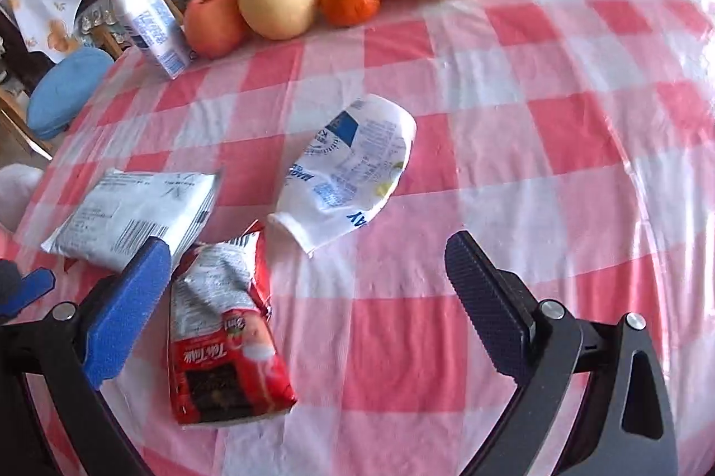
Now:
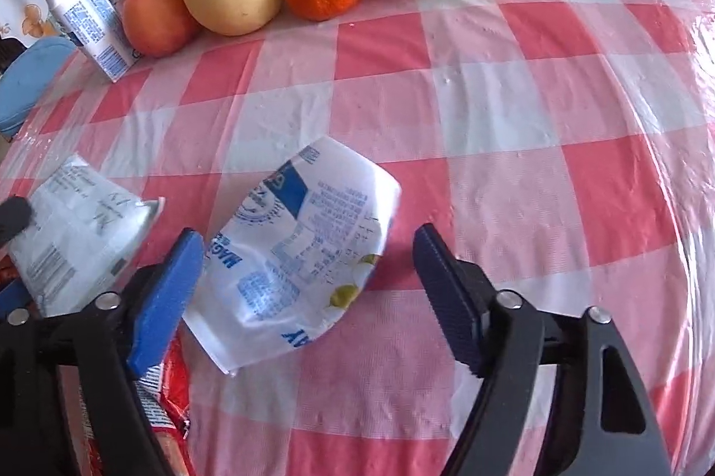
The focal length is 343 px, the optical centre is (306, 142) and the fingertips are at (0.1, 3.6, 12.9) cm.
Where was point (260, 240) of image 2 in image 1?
[325, 164]
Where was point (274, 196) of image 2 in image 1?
[333, 134]
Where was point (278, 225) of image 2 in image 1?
[337, 152]
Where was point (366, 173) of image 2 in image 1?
[395, 111]
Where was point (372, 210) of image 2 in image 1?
[400, 133]
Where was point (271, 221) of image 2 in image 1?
[332, 151]
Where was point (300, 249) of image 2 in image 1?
[354, 165]
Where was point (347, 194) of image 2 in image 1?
[384, 124]
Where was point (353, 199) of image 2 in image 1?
[387, 127]
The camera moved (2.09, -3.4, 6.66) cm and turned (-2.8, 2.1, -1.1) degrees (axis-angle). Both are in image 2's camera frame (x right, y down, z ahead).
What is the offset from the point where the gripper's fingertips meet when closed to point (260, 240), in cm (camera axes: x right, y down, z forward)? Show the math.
Same point in image 1: (325, 164)
Lens distortion: small
Corrected for the turn = (325, 164) rotated by (2.8, -2.1, 1.1) degrees = (312, 147)
Disparity in y = 147 − 240 = -93 px
Pixels from centre = 147 − 142 = 5 px
Depth = (focal length × move down − pixels from centre × move ahead) / disparity = (343 × (-3.4) − 5 × 6.66) / (-93) = (-1166.2 − 33.3) / (-93) = -1199.5 / (-93) = 12.9 cm
Right of the camera = (x − centre x) × depth / focal length = (260 − 306) × 12.9 / 343 = -1.7 cm
Down from the camera = (y − centre y) × depth / focal length = (240 − 142) × 12.9 / 343 = 3.7 cm
From the fingertips = (right, down, depth) − fingertips = (-1.7, 3.7, 12.9) − (0.1, 3.6, 12.9) = (-1.8, 0.1, 0.0) cm
If I closed now, would that point be between the fingertips? yes
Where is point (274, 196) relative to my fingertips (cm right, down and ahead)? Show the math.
Same point in image 1: (333, 134)
Lens distortion: small
Corrected for the turn = (333, 134) rotated by (2.8, -2.1, 1.1) degrees = (321, 118)
Disparity in y = 118 − 196 = -78 px
Pixels from centre = 118 − 142 = -24 px
Depth = (focal length × move down − pixels from centre × move ahead) / disparity = (343 × (-3.4) − (-24) × 6.66) / (-78) = (-1166.2 − (-159.84)) / (-78) = -1006.36 / (-78) = 12.9 cm
Right of the camera = (x − centre x) × depth / focal length = (274 − 306) × 12.9 / 343 = -1.2 cm
Down from the camera = (y − centre y) × depth / focal length = (196 − 142) × 12.9 / 343 = 2.0 cm
From the fingertips = (right, down, depth) − fingertips = (-1.2, 2.0, 12.9) − (0.1, 3.6, 12.9) = (-1.3, -1.6, 0.0) cm
If I closed now, would that point be between the fingertips? maybe
